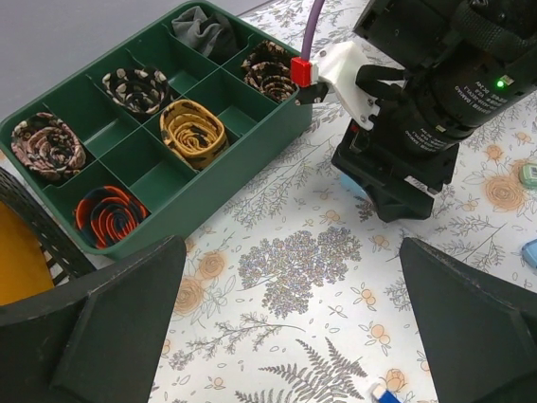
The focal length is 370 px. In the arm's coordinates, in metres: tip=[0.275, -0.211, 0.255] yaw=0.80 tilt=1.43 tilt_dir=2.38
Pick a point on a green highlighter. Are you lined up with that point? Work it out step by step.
Green highlighter: at (535, 175)
Going straight down, the gripper lands at: (307, 351)
Gap right in the image ≈ 0.254 m
Gap up in the image ≈ 0.174 m
Image right, in the arm's axes = (cos(yaw), sin(yaw)) = (cos(0.80), sin(0.80)) = (0.697, 0.717)
Image up, in the arm's axes = (-sin(yaw), cos(yaw)) = (-0.717, 0.697)
Move = gap right · image right + gap up · image up = 0.254 · (0.697, 0.717) + 0.174 · (-0.717, 0.697) = (0.052, 0.303) m
Target = tip + move = (0.275, -0.211) + (0.052, 0.303) = (0.327, 0.092) m
Length of the move = √(0.052² + 0.303²) = 0.307 m
Lined up (within 0.02 m)? 0.307 ≥ 0.02, so no
